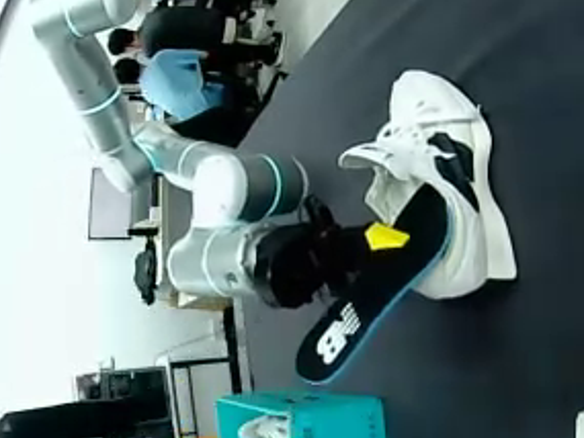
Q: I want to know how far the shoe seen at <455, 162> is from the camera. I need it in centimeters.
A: 42.3 cm
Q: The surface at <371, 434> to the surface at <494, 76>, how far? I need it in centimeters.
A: 50.9 cm
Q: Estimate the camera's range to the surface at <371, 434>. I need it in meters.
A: 0.562 m
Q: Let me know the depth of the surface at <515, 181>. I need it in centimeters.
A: 41.0 cm
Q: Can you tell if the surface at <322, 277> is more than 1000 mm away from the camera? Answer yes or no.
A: No
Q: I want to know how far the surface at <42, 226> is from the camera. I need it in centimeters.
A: 313.9 cm
